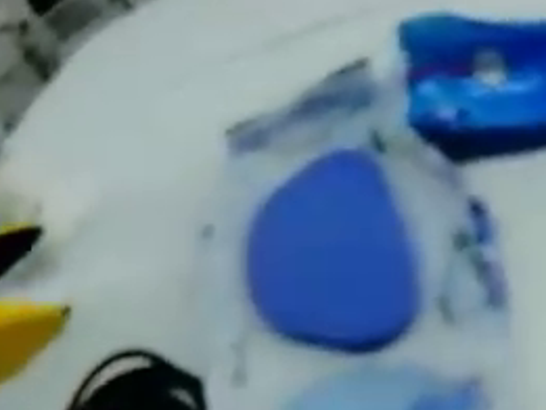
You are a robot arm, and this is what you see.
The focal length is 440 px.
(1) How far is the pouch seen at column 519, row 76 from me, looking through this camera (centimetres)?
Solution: 19.9
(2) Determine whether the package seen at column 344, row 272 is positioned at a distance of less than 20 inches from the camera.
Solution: Yes.
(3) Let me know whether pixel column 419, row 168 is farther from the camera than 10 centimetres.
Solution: Yes.
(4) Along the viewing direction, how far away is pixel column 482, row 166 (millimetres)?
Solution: 190
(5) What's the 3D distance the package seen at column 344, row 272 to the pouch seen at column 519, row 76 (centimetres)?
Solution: 14.0
